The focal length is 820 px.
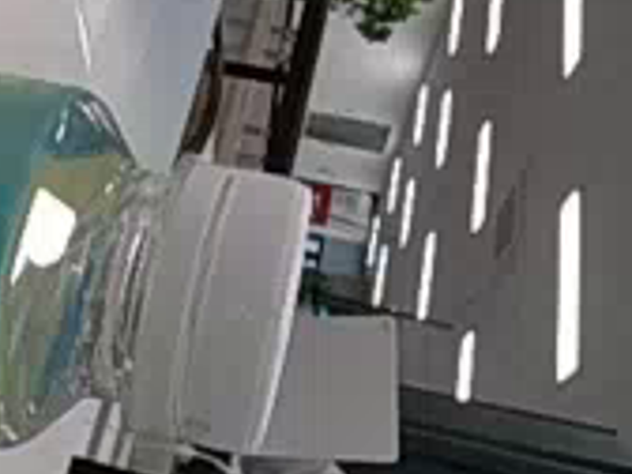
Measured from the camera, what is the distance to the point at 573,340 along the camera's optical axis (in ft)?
16.142

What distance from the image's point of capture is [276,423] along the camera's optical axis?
132.3 centimetres

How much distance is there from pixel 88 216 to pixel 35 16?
0.194 m

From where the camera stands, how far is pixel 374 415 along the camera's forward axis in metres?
1.317

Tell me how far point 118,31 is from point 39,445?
0.366m

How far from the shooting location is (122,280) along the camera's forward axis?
0.114 meters

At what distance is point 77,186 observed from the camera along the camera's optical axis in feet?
0.358

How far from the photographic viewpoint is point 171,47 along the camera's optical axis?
589 mm

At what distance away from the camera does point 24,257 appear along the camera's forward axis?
0.337 feet

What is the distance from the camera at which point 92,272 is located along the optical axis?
0.113 meters

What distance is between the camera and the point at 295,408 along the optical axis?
1.342 m

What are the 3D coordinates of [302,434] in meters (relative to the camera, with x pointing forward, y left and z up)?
(1.299, 0.027, -0.305)

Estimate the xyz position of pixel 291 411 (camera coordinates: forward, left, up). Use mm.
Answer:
(1337, 45, -279)

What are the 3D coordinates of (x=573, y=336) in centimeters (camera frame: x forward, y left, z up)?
(492.6, -140.0, -54.8)
